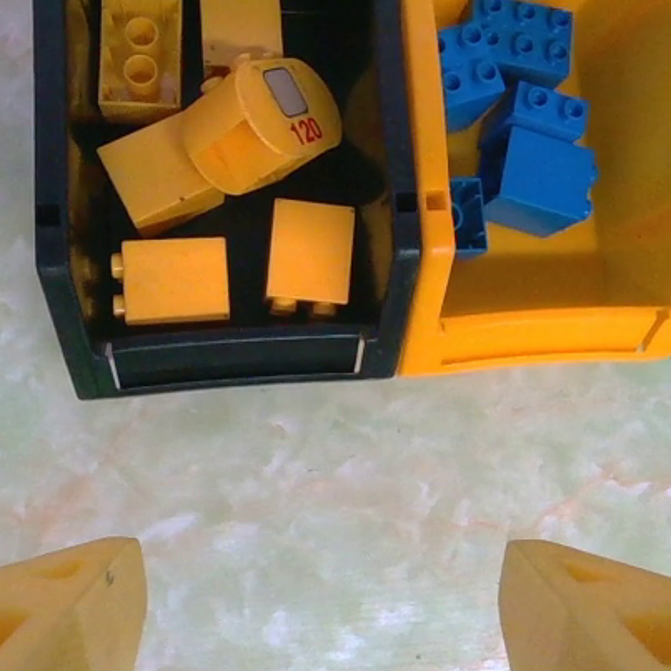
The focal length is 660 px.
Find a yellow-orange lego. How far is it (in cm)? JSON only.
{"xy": [312, 235], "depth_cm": 25.3}
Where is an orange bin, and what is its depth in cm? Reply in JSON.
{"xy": [616, 288], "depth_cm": 29.2}
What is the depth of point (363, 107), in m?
0.239
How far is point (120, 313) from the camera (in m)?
0.244
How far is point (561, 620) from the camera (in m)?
0.072
